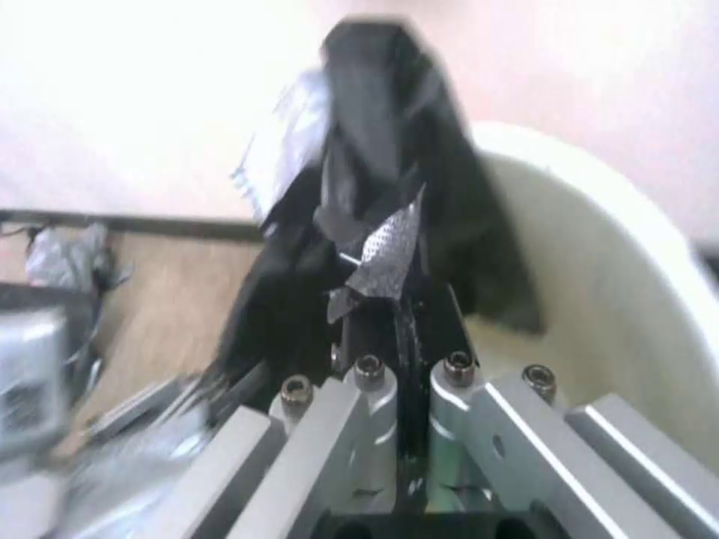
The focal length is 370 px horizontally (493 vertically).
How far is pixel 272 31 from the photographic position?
52.1cm

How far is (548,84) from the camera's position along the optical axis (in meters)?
0.440

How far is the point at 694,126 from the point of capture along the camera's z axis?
0.416 meters

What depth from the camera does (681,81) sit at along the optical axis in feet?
1.290

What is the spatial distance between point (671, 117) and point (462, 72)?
242mm

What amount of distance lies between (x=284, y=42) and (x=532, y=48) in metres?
0.333

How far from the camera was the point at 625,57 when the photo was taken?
395 millimetres

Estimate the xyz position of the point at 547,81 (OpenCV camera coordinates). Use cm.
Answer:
(22.6, -17.0, 43.8)

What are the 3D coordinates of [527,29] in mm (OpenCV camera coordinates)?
(189, -203, 409)

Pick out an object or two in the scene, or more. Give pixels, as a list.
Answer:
- bag (374, 224)

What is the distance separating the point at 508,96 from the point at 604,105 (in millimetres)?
110

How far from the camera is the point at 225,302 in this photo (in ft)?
2.695

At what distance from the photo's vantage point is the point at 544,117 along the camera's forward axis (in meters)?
0.467

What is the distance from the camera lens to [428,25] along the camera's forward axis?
440mm

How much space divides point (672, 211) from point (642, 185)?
5.4 cm
